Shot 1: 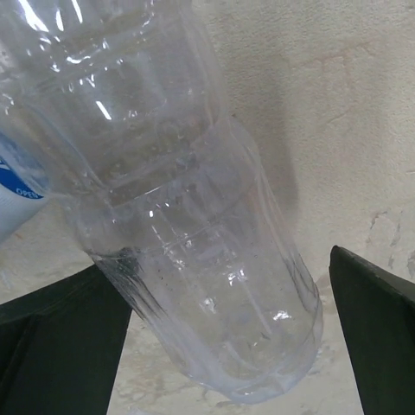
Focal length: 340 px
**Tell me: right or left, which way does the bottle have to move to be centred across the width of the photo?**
right

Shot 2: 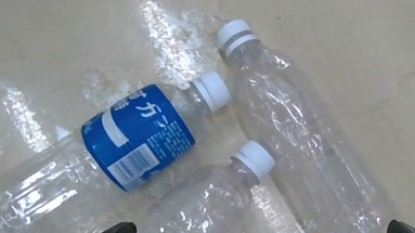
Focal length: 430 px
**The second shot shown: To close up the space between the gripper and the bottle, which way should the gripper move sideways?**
left

